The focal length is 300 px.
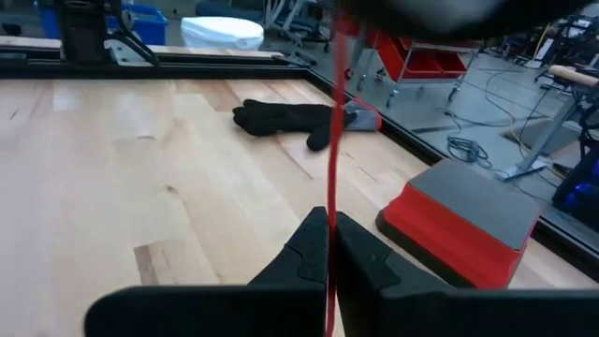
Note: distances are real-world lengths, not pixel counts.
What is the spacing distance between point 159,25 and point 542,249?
70.88 inches

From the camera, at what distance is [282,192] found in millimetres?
299

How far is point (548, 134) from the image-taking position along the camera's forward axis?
7.154ft

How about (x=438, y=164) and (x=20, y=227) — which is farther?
(x=438, y=164)

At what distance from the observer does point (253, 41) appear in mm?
1578

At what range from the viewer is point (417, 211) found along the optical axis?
25.7 centimetres

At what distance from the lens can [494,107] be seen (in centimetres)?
360.5

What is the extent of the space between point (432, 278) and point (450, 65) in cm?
372.0

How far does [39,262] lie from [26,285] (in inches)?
0.66

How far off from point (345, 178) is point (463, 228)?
138 mm

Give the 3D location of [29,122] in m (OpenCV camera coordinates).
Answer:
(-0.280, -0.049, 0.309)

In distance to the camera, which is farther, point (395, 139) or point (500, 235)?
point (395, 139)

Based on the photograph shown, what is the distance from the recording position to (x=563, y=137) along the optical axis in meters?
2.241

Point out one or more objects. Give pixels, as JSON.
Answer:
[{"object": "thin red cord", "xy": [333, 140]}]

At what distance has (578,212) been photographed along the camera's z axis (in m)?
1.866

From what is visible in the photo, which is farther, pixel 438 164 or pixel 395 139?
pixel 395 139

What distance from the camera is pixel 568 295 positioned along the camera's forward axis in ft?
0.117

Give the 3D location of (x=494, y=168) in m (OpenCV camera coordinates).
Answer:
(1.452, -0.015, 2.252)
